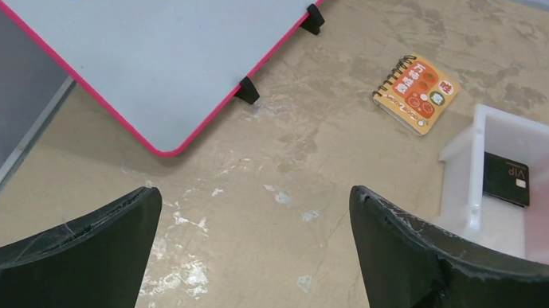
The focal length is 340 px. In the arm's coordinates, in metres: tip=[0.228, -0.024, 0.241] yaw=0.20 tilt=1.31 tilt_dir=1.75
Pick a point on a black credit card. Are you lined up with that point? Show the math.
Black credit card: at (506, 173)
Spot straight below the gripper: (247, 264)
Gap right in the picture ~ 0.308 m
Gap up in the picture ~ 0.103 m
Picture right, in the arm's axes = (cos(yaw), sin(yaw)) = (cos(0.20), sin(0.20)) = (0.980, 0.199)
Picture up, in the arm's axes = (-sin(yaw), cos(yaw)) = (-0.199, 0.980)
Move = gap right * picture right + gap up * picture up = 0.308 * (0.980, 0.199) + 0.103 * (-0.199, 0.980) = (0.281, 0.162) m
Goal = tip + move = (0.228, -0.024) + (0.281, 0.162) = (0.509, 0.138) m
Distance to move = sqrt(0.281**2 + 0.162**2) = 0.324 m
Lined up (within 0.02 m)? 0.324 >= 0.02, so no
